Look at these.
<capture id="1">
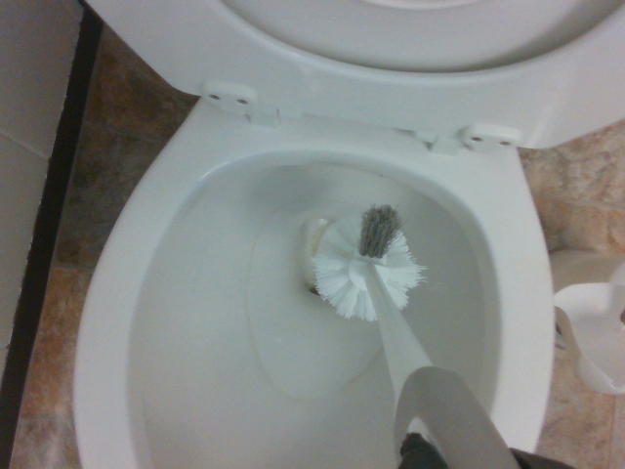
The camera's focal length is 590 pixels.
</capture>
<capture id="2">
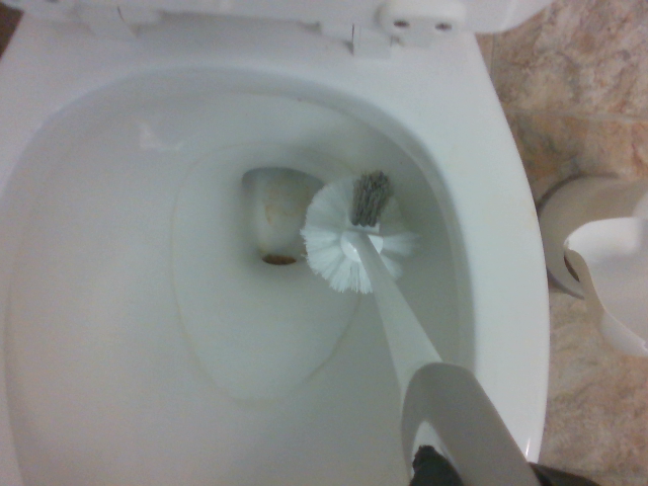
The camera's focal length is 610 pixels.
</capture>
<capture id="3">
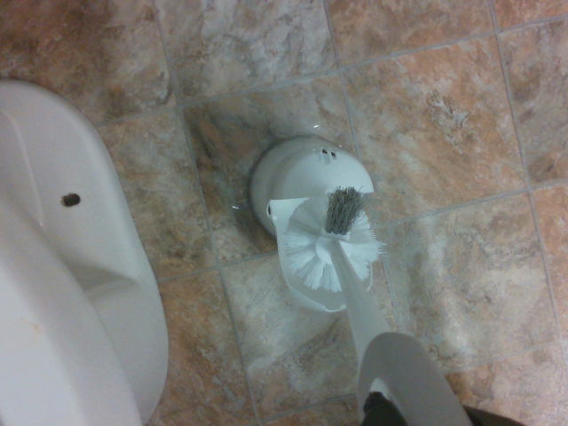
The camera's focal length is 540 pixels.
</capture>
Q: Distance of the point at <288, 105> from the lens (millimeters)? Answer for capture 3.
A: ~655mm
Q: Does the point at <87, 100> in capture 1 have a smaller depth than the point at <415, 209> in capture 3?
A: No
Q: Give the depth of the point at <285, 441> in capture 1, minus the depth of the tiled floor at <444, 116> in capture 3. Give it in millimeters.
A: -105mm
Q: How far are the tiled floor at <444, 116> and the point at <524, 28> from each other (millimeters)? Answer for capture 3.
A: ~149mm
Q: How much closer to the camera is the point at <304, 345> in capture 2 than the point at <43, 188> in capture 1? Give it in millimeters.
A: 201mm
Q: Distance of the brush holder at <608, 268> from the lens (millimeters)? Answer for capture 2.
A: ~632mm
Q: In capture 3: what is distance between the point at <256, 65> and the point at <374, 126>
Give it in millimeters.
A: ~162mm
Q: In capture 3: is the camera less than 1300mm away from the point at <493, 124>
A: Yes
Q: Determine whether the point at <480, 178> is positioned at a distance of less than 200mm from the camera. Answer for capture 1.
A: No
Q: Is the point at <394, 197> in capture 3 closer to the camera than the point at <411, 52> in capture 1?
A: No
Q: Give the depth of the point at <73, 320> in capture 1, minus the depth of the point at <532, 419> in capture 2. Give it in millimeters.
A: 436mm
